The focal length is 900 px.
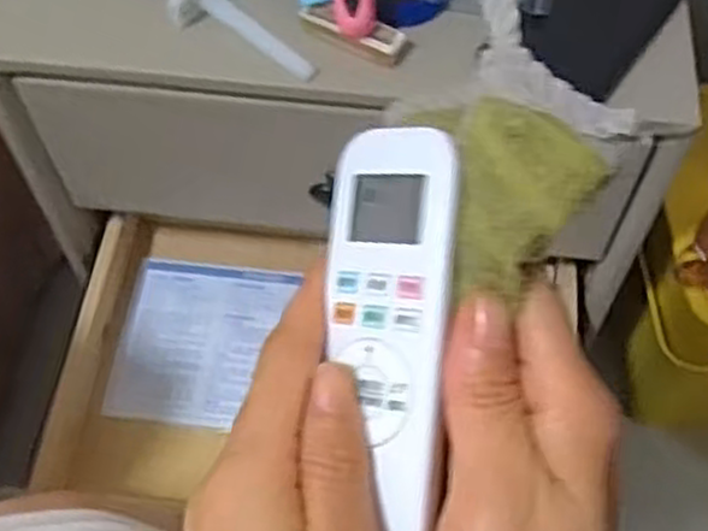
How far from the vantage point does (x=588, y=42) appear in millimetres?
545

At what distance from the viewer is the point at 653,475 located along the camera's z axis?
86.2cm

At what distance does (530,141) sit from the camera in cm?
23.0

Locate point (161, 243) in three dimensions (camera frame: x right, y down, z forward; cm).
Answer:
(-16.6, -1.9, 79.4)

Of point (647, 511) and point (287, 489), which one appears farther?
point (647, 511)

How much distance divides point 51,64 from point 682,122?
0.391 metres

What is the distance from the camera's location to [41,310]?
0.941 meters

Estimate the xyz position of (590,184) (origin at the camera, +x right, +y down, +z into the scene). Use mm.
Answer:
(60, -21, 226)

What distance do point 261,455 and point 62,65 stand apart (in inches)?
16.40

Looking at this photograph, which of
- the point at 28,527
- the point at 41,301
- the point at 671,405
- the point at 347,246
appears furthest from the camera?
the point at 41,301

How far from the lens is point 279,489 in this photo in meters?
0.234

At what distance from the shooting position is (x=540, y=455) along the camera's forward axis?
229 millimetres

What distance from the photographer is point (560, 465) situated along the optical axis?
22.7 cm

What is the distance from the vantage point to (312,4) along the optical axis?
543mm

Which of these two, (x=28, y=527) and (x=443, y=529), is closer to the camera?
(x=443, y=529)

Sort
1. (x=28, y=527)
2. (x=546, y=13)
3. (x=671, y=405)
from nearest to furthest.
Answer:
(x=28, y=527) → (x=546, y=13) → (x=671, y=405)

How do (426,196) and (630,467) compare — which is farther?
(630,467)

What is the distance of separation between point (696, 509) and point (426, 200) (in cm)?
71.2

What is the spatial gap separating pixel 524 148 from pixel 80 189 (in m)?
0.634

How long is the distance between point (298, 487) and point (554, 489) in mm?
66

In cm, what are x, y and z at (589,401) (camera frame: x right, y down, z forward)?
(6.2, 3.6, 23.4)

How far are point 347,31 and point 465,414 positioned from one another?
341 millimetres

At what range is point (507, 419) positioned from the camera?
23.2 centimetres
